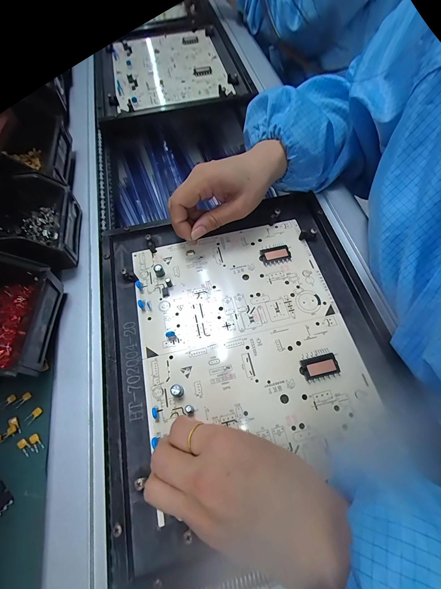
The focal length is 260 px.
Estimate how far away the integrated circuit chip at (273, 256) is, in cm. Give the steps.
Edges: (259, 258), (290, 252)
Real size ≈ 3.7 cm
Size in the image = √((290 − 259)² + (258 − 252)²) = 32 px
Depth = focal length × real size / size in the image = 260 × 3.7 / 32 = 30.1 cm
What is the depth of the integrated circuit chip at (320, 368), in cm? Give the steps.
Edges: (299, 371), (337, 362)
Real size ≈ 3.7 cm
Size in the image = √((337 − 299)² + (371 − 362)²) = 39 px
Depth = focal length × real size / size in the image = 260 × 3.7 / 39 = 24.7 cm
